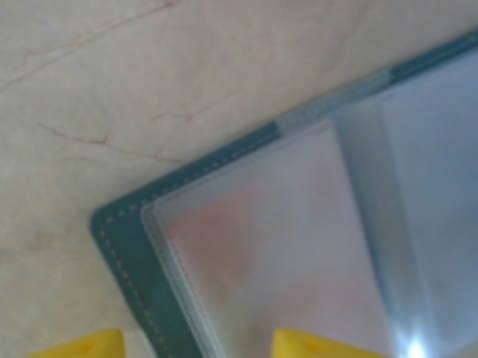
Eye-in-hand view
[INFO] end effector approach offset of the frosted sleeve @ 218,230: 2.7 cm.
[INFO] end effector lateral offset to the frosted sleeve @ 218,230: 0.6 cm right.
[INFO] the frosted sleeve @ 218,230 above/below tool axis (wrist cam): 2.0 cm up.
